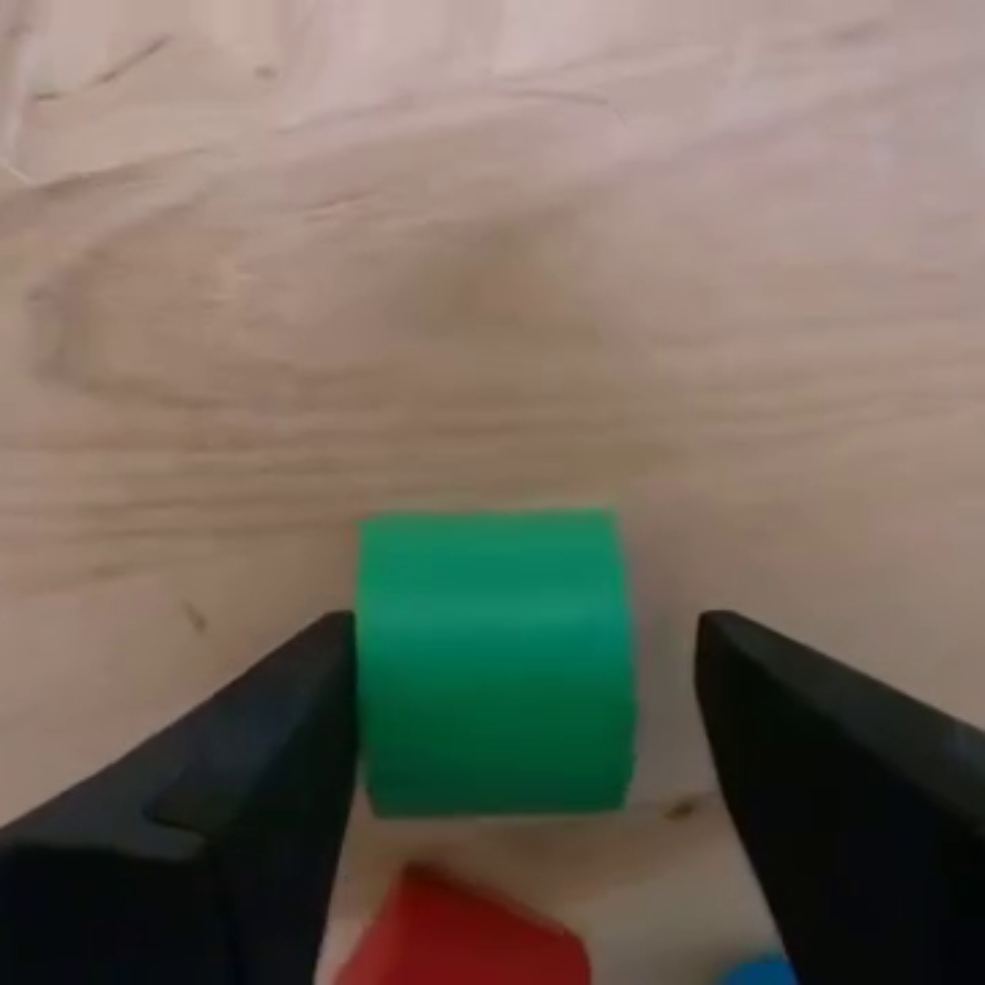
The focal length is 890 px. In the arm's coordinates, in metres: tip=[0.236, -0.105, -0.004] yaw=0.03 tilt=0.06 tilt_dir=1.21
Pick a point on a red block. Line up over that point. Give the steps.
Red block: at (461, 942)
Spot straight below the gripper: (521, 656)
Gap right in the picture ≈ -0.007 m
Gap up in the picture ≈ -0.040 m
Picture right, in the arm's axes = (cos(yaw), sin(yaw)) = (cos(0.03), sin(0.03)) = (1.000, 0.030)
Picture up, in the arm's axes = (-sin(yaw), cos(yaw)) = (-0.030, 1.000)
Move = gap right × picture right + gap up × picture up = -0.007 × (1.000, 0.030) + (-0.040) × (-0.030, 1.000) = (-0.006, -0.040) m
New position = tip + move = (0.236, -0.105) + (-0.006, -0.040) = (0.230, -0.145) m
Distance to move = √((-0.006)² + (-0.040)²) = 0.040 m
Lined up before moving (within 0.02 m)? 0.040 ≥ 0.02, so no
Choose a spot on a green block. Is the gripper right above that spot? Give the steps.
Green block: at (373, 688)
Spot straight below the gripper: (521, 656)
Gap right in the picture ≈ -0.018 m
Gap up in the picture ≈ 0.004 m
Picture right, in the arm's axes = (cos(yaw), sin(yaw)) = (cos(0.03), sin(0.03)) = (1.000, 0.030)
Picture up, in the arm's axes = (-sin(yaw), cos(yaw)) = (-0.030, 1.000)
Move = gap right × picture right + gap up × picture up = -0.018 × (1.000, 0.030) + 0.004 × (-0.030, 1.000) = (-0.018, 0.003) m
New position = tip + move = (0.236, -0.105) + (-0.018, 0.003) = (0.218, -0.102) m
Distance to move = √((-0.018)² + 0.003²) = 0.018 m
Lined up (within 0.02 m)? 0.018 < 0.02, so yes
